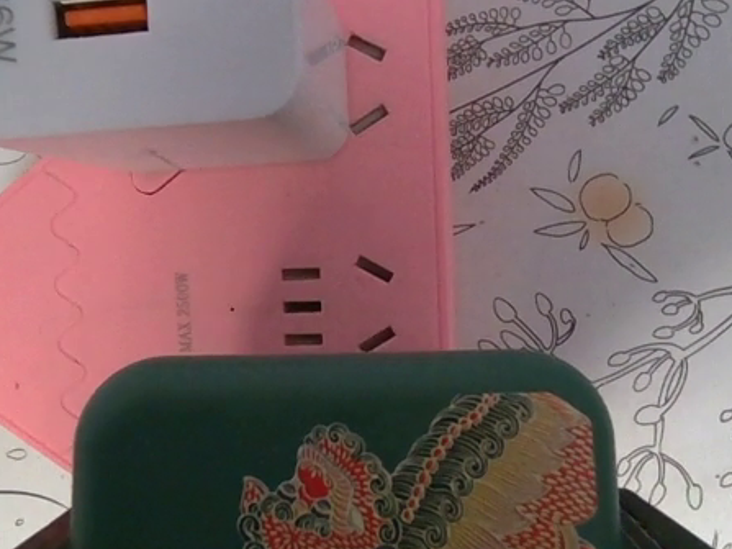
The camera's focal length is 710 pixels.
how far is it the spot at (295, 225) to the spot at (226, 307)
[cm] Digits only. 2
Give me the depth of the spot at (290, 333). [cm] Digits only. 12
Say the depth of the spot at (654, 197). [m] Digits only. 0.15
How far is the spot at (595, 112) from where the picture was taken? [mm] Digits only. 153
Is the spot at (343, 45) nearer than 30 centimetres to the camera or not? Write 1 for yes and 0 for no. 1
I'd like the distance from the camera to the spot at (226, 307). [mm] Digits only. 126
